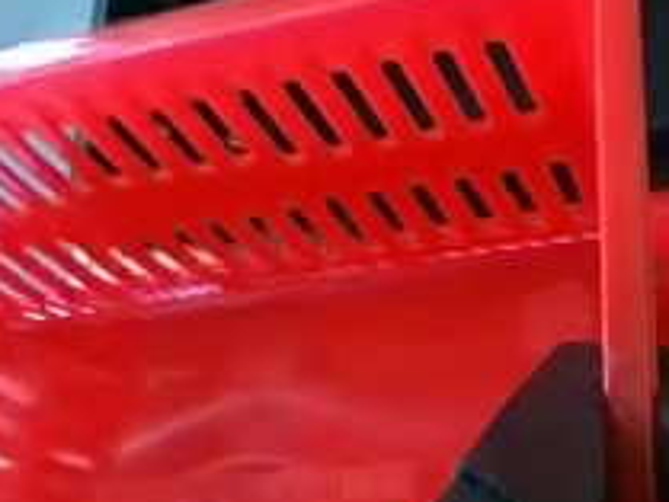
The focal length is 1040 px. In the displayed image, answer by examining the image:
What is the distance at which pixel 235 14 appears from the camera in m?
0.142

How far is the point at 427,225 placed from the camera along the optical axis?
0.545ft

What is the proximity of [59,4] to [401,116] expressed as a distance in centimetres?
183.4

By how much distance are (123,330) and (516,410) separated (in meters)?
0.122

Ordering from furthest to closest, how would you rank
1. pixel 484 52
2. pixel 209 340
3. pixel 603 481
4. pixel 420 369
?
pixel 209 340 → pixel 420 369 → pixel 484 52 → pixel 603 481

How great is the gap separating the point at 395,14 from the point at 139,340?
0.285ft

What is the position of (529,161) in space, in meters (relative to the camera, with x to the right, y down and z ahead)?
(0.029, -0.013, 0.150)

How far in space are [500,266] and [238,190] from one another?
0.043 meters

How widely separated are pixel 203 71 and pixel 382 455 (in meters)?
0.064

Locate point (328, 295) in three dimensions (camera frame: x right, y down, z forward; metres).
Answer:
(0.000, 0.007, 0.180)

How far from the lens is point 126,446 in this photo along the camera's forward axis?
18.7 cm

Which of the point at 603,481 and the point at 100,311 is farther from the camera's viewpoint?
the point at 100,311

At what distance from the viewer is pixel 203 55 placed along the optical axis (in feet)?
0.478

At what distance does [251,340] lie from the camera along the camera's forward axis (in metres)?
0.184

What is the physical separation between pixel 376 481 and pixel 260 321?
37 millimetres

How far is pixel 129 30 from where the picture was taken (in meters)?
0.149

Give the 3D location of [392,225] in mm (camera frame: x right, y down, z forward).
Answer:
(10, -4, 168)

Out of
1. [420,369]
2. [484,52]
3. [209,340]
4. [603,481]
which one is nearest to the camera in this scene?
[603,481]

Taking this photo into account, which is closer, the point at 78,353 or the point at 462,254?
the point at 462,254

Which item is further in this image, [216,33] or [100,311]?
[100,311]

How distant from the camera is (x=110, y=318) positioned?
0.652 ft

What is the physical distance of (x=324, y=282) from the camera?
181 millimetres

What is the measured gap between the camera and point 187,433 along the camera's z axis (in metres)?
0.183
